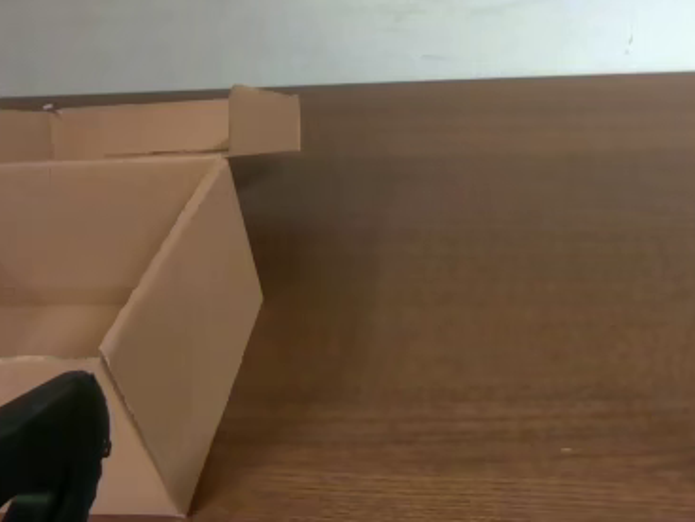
Q: Give me the side offset to the container at (31, 295), measured from the fingertips. Answer in m. Return JSON. Positive means right.
A: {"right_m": -0.234}
Q: Along the gripper's forward direction, how far do the fingertips have left to the container at (31, 295)? Answer in m. Return JSON.
A: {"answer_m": 0.234}
